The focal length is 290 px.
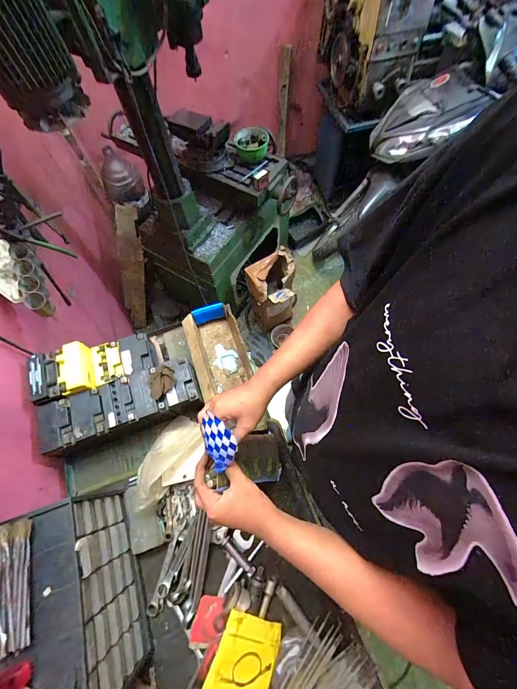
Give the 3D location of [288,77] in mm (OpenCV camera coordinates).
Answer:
(159, -1426, 1531)

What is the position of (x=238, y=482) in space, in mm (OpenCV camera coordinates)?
(-30, 207, 429)

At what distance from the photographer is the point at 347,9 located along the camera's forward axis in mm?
1093

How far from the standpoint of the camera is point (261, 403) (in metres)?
0.461

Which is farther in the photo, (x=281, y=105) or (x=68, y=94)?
(x=281, y=105)

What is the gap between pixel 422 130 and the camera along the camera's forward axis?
3.659ft

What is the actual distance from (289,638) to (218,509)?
363 millimetres

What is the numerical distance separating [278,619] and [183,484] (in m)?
0.313

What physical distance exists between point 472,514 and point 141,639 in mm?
640

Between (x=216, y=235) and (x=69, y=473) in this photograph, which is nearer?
(x=69, y=473)

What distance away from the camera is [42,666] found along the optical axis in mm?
392

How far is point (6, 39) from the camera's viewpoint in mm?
480

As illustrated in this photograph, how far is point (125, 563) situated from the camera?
56.4 cm

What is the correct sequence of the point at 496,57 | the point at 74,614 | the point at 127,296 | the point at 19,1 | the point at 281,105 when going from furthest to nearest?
1. the point at 281,105
2. the point at 127,296
3. the point at 496,57
4. the point at 19,1
5. the point at 74,614

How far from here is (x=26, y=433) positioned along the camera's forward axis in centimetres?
62.0

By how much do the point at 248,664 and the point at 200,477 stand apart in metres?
0.372

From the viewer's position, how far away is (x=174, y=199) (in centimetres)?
103.1

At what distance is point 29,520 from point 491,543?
0.592 meters

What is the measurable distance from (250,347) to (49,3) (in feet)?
4.198

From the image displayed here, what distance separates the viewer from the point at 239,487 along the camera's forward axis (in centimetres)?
42.6

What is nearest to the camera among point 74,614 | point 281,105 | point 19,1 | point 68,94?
point 74,614

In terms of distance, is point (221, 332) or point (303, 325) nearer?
point (303, 325)

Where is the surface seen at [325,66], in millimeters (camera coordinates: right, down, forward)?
(297, -1237, 1275)
